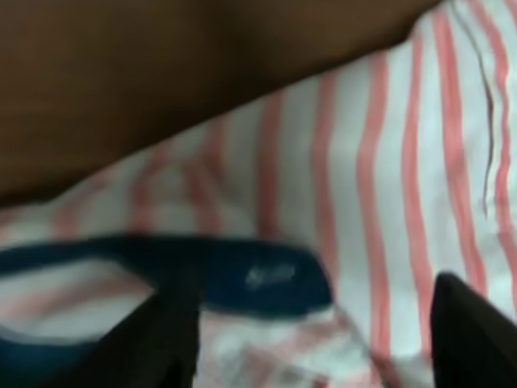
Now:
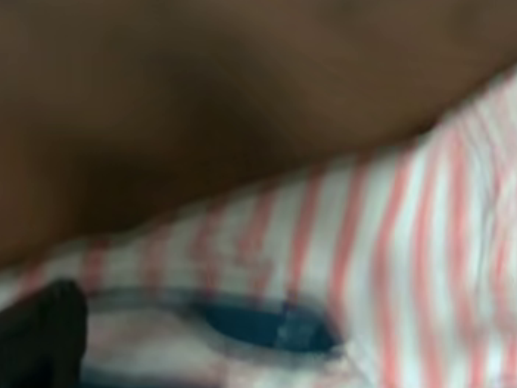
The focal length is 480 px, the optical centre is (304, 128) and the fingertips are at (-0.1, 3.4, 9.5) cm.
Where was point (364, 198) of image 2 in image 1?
[338, 106]
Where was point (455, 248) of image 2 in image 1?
[454, 158]
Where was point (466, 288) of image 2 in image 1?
[469, 204]
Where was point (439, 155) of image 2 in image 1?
[426, 46]
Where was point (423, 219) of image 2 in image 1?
[413, 125]
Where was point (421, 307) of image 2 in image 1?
[417, 231]
